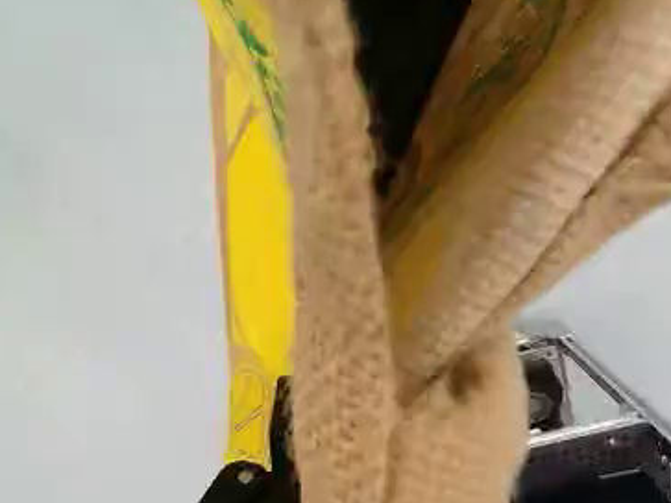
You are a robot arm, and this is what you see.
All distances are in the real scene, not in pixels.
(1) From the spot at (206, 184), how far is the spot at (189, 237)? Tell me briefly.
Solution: Best guess: 94 millimeters.
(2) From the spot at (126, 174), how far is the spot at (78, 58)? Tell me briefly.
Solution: Best guess: 177 millimeters.
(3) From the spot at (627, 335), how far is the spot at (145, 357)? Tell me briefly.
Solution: Best guess: 879 millimeters.
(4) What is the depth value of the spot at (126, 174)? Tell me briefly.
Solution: Around 726 millimeters.
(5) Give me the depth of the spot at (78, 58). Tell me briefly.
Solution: Roughly 687 millimeters from the viewpoint.
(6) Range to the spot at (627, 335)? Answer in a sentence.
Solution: The depth is 775 millimeters.
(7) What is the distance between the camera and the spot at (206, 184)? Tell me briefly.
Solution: Roughly 737 millimeters.
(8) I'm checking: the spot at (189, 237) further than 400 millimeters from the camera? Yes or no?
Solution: yes
